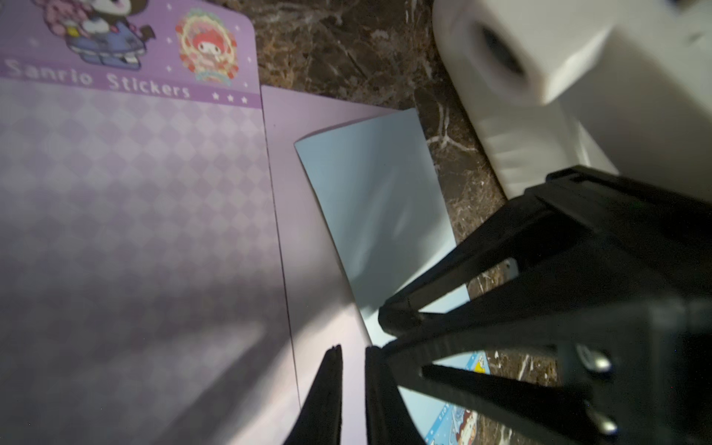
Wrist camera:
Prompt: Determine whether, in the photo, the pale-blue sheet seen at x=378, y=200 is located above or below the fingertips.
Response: Above

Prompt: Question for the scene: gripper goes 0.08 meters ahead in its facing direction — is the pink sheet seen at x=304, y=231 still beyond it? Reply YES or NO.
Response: NO

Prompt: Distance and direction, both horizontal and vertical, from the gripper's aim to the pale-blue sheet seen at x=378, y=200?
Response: 0.016 meters to the right / 0.031 meters up

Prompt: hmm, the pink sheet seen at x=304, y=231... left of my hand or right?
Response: Left

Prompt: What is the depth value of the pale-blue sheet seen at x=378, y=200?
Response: 0.144 meters

